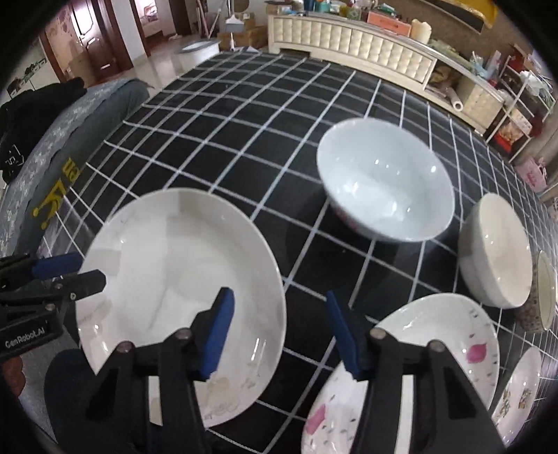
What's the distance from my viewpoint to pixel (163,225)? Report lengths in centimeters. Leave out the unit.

15.9

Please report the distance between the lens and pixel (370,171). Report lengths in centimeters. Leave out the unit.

17.0

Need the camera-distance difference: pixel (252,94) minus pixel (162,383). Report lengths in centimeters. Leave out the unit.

21.1

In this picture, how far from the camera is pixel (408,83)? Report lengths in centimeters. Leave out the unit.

96.5

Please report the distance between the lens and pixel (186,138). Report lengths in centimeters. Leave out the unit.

22.3

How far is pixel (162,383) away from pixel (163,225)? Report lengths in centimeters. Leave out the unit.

13.8

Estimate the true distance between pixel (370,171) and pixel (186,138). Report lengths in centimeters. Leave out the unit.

21.1

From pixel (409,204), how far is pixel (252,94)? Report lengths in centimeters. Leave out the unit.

25.4

